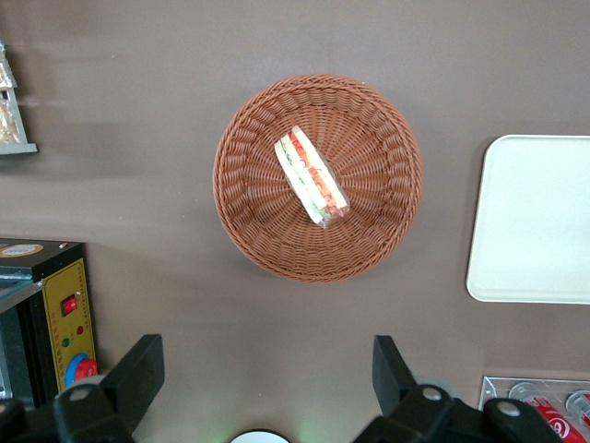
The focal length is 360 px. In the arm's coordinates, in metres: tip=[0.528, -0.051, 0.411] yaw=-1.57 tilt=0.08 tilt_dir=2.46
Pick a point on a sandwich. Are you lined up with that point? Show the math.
Sandwich: at (311, 177)
Going straight down, the gripper lands at: (300, 202)
Gap right in the image ≈ 0.017 m
Gap up in the image ≈ 0.046 m
Image right, in the arm's axes = (cos(yaw), sin(yaw)) = (cos(-1.57), sin(-1.57)) = (0.001, -1.000)
Image up, in the arm's axes = (-sin(yaw), cos(yaw)) = (1.000, 0.001)
Move = gap right × image right + gap up × image up = 0.017 × (0.001, -1.000) + 0.046 × (1.000, 0.001) = (0.046, -0.017) m
New position = tip + move = (0.528, -0.051) + (0.046, -0.017) = (0.574, -0.068) m
Length of the move = √(0.046² + (-0.017)²) = 0.049 m
Lined up (within 0.02 m)? 0.049 ≥ 0.02, so no
